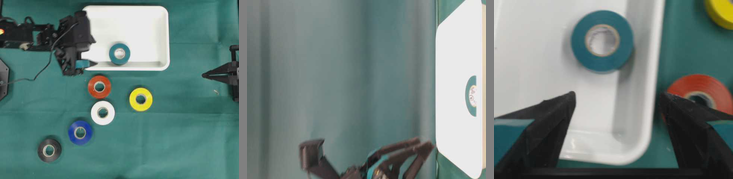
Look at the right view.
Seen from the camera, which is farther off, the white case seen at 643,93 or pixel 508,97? pixel 508,97
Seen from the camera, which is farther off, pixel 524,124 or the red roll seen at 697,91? red roll seen at 697,91
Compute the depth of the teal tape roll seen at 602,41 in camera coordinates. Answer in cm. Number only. 28.5
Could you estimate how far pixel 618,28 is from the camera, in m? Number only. 0.268
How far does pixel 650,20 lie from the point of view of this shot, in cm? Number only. 25.6
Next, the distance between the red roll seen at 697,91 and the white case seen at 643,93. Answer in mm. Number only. 63
